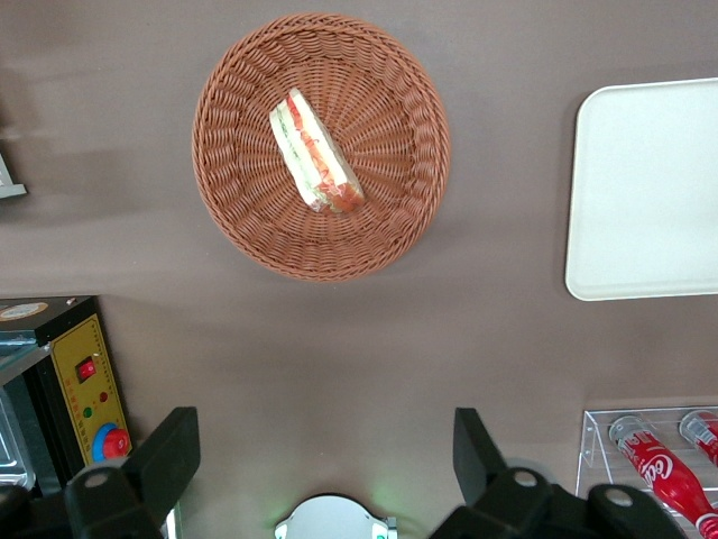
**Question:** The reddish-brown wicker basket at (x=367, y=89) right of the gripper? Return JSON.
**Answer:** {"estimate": true}

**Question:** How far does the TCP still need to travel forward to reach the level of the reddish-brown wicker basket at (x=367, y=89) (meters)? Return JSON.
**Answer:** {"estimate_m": 0.384}

